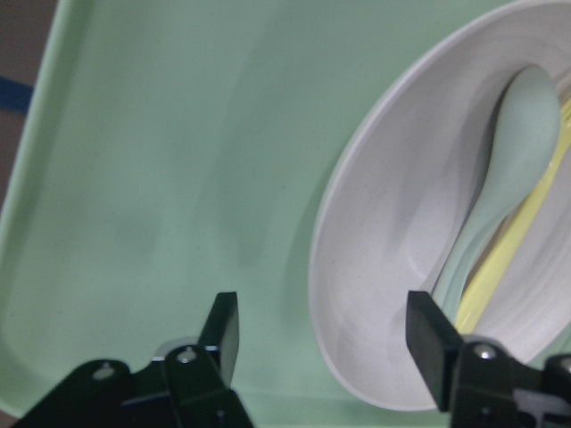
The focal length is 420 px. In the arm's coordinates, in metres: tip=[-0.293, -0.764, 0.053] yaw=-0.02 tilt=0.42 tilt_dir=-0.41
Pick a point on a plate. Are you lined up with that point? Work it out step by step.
Plate: pixel (405, 183)
Where the gripper would land: (293, 276)
Error right in the image ~ 0.054 m
Error up in the image ~ 0.037 m
Image right, in the arm's axes = (cos(yaw), sin(yaw)) = (cos(-0.02), sin(-0.02)) = (1.000, -0.020)
Image up, in the arm's axes = (-sin(yaw), cos(yaw)) = (0.020, 1.000)
Move = error right * image right + error up * image up = 0.054 * (1.000, -0.020) + 0.037 * (0.020, 1.000) = (0.055, 0.036) m
New position = tip + move = (-0.293, -0.764) + (0.055, 0.036) = (-0.238, -0.728) m
Distance to move = sqrt(0.055**2 + 0.036**2) = 0.066 m
Lined up (within 0.02 m)? 0.066 >= 0.02, so no
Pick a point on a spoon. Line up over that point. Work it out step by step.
Spoon: pixel (526, 135)
Where the gripper would land: (293, 276)
Error right in the image ~ 0.105 m
Error up in the image ~ 0.057 m
Image right, in the arm's axes = (cos(yaw), sin(yaw)) = (cos(-0.02), sin(-0.02)) = (1.000, -0.020)
Image up, in the arm's axes = (-sin(yaw), cos(yaw)) = (0.020, 1.000)
Move = error right * image right + error up * image up = 0.105 * (1.000, -0.020) + 0.057 * (0.020, 1.000) = (0.106, 0.055) m
New position = tip + move = (-0.293, -0.764) + (0.106, 0.055) = (-0.187, -0.709) m
Distance to move = sqrt(0.106**2 + 0.055**2) = 0.119 m
Lined up before the move (within 0.02 m)? 0.119 >= 0.02, so no
